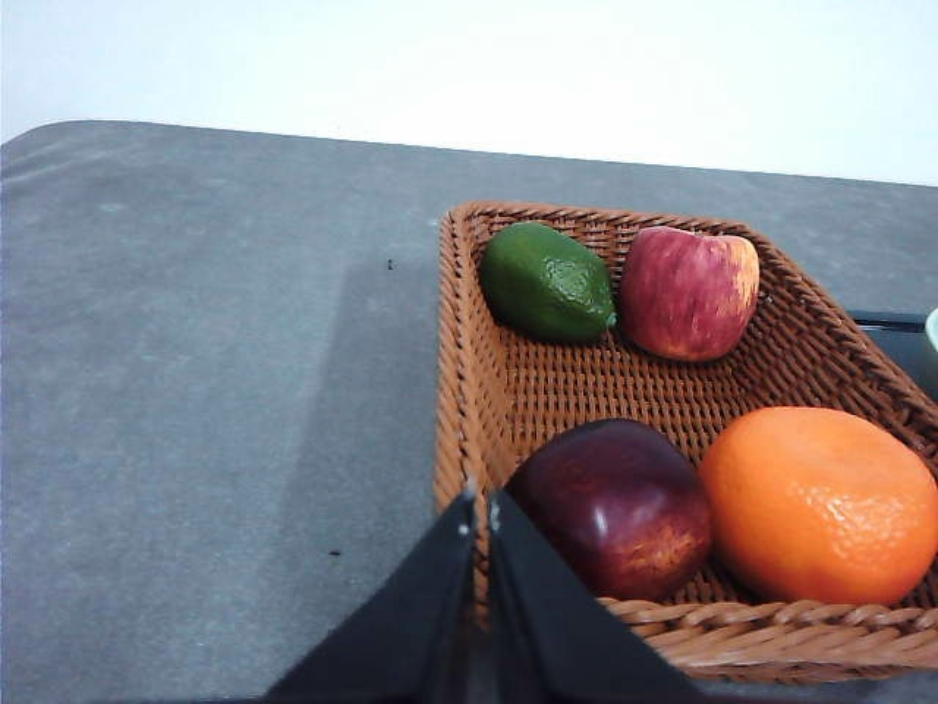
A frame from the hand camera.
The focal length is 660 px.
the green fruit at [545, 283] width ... 6 cm.
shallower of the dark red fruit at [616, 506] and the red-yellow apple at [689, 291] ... The dark red fruit.
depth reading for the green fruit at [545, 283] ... 35 cm.
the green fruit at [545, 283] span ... 8 cm.
